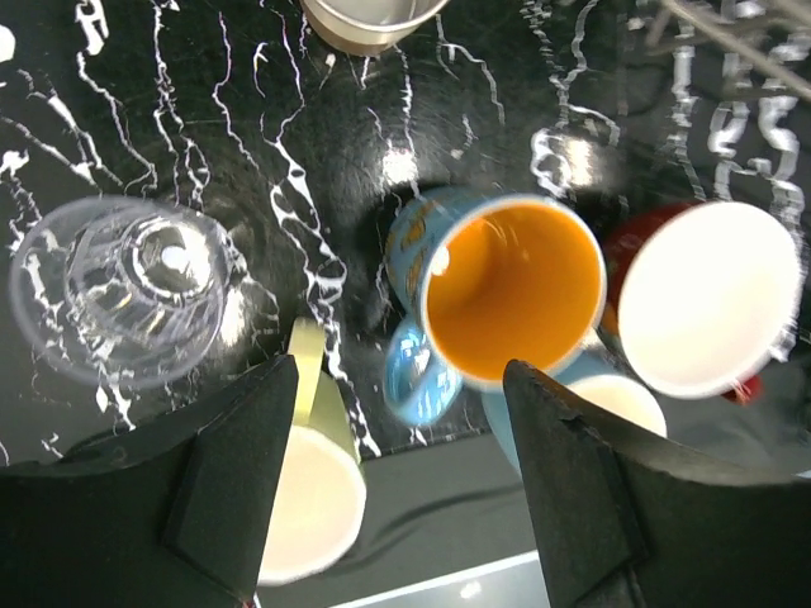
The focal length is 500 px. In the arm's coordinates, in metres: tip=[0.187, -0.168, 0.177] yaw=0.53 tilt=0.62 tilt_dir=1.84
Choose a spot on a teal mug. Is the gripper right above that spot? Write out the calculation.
Teal mug: pixel (513, 290)
Going straight down, the gripper lands at: (354, 266)
Error right in the picture ≈ 0.085 m
Error up in the picture ≈ -0.005 m
Picture right, in the arm's axes = (cos(yaw), sin(yaw)) = (cos(0.53), sin(0.53)) = (0.863, 0.506)
Picture up, in the arm's axes = (-sin(yaw), cos(yaw)) = (-0.506, 0.863)
Move = error right · picture right + error up · picture up = 0.085 · (0.863, 0.506) + (-0.005) · (-0.506, 0.863) = (0.076, 0.039) m
New position = tip + move = (0.187, -0.168) + (0.076, 0.039) = (0.263, -0.129) m
Length of the move = √(0.076² + 0.039²) = 0.085 m
Lined up (within 0.02 m)? 0.085 ≥ 0.02, so no
